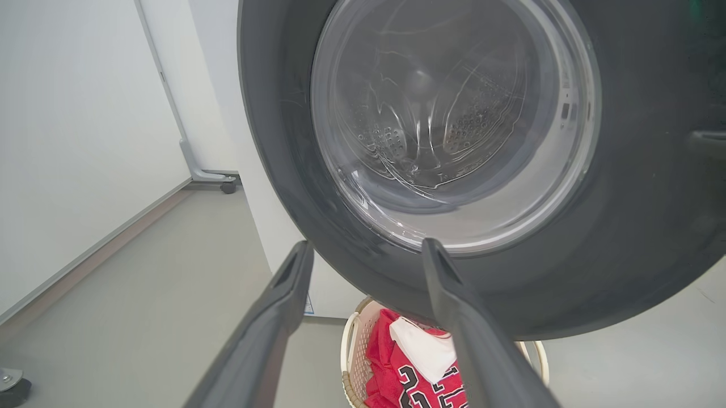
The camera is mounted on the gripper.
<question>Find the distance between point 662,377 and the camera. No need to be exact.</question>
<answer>~48 cm.</answer>
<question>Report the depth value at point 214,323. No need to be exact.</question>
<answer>~64 cm.</answer>
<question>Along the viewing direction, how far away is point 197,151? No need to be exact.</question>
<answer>~103 cm.</answer>
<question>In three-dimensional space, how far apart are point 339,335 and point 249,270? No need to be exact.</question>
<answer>~34 cm.</answer>
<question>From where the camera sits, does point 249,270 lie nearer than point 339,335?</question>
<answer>No.</answer>
